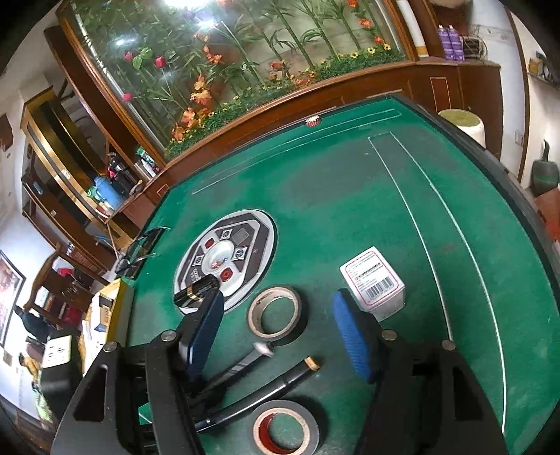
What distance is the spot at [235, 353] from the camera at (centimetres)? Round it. 19cm
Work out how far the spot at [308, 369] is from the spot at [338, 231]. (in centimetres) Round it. 15cm
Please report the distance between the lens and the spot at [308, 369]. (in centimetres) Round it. 14cm
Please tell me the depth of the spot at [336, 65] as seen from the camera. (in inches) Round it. 34in
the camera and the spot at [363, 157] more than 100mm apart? Yep
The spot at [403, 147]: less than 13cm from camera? Nope
